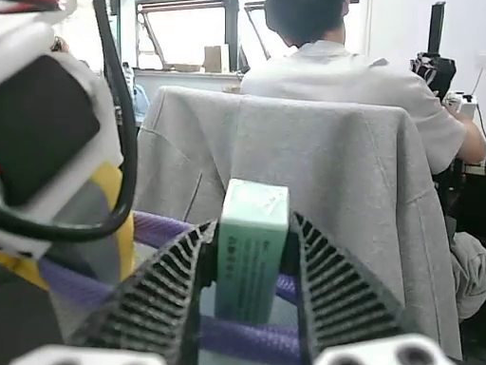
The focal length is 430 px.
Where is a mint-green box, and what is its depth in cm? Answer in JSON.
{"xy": [252, 255], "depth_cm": 12.6}
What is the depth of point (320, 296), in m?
0.096
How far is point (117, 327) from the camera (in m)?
0.086
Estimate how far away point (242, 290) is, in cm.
13.3
